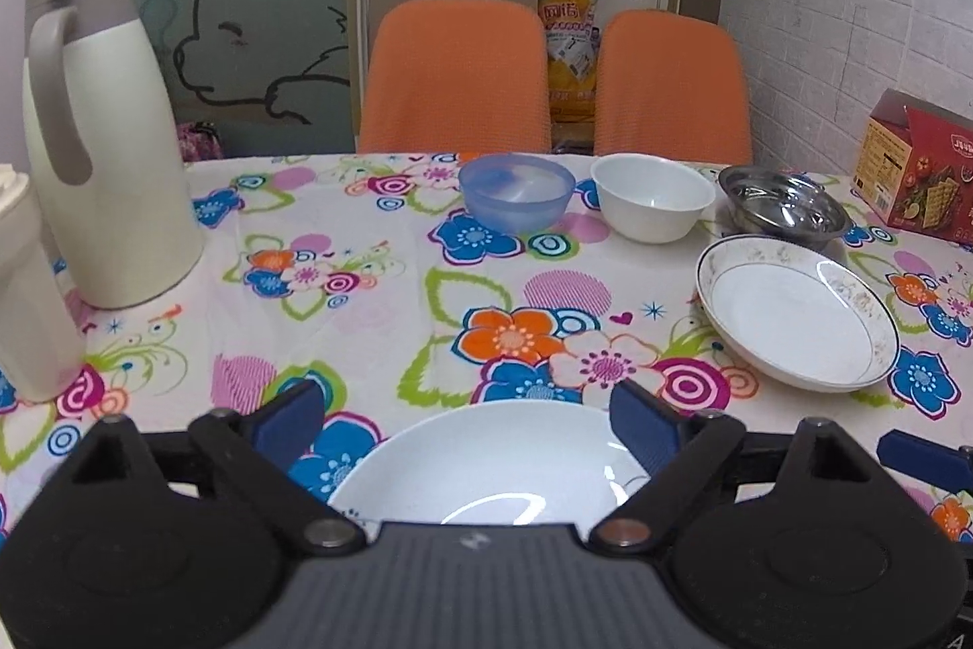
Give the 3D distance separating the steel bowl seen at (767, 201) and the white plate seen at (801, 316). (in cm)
15.8 centimetres
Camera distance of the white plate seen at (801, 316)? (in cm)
34.2 centimetres
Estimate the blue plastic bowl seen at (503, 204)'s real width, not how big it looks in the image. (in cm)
9.4 centimetres
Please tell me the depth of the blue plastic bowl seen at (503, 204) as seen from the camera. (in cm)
38.3 centimetres
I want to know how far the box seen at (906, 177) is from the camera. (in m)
0.441 metres
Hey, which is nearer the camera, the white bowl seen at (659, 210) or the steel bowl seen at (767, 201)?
the white bowl
